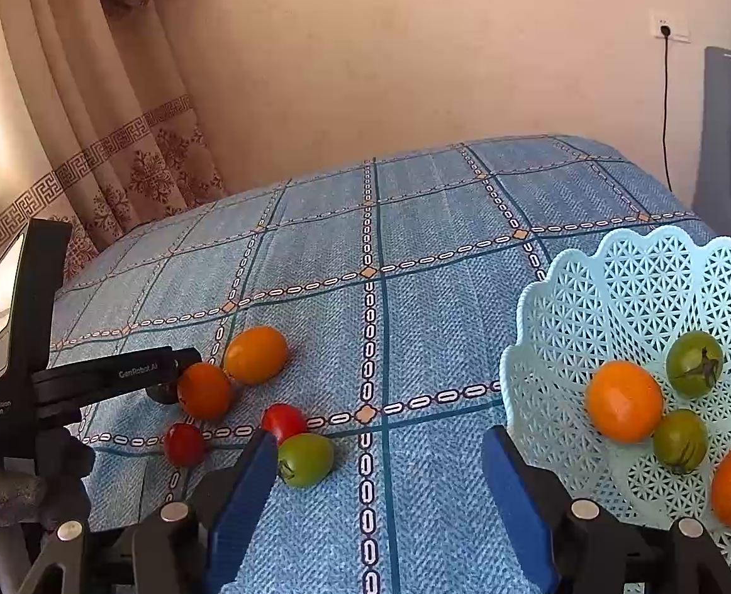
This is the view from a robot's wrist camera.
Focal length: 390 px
Tell me if the surface at (368,519) is nearer to the camera than 7.1 cm. Answer yes or no.
=> No
Is the surface at (448,450) at less than 9 cm from the camera? Answer yes or no.
=> No
what depth is the surface at (567,190) at
Report lengths in cm.
=> 32.3
Which has the larger depth value, the surface at (604,36) or the surface at (469,411)?
=> surface at (604,36)
What's the depth to the surface at (204,549) (cm)?
=> 6.3
